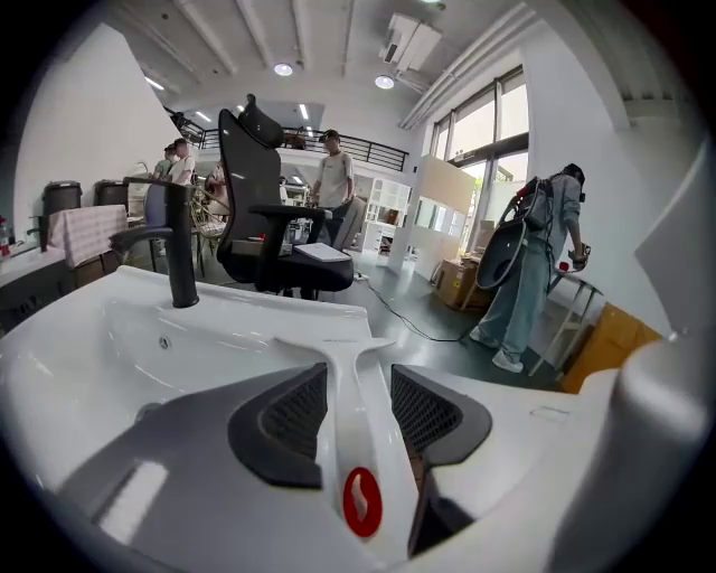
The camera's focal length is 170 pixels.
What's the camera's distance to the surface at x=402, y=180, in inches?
210.8 in
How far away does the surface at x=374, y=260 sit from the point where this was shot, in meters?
3.522 m
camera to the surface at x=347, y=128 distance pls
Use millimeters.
4633 mm
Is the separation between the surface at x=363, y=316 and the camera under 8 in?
no
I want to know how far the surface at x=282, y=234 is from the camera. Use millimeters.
459 mm
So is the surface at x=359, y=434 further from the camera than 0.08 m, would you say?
yes
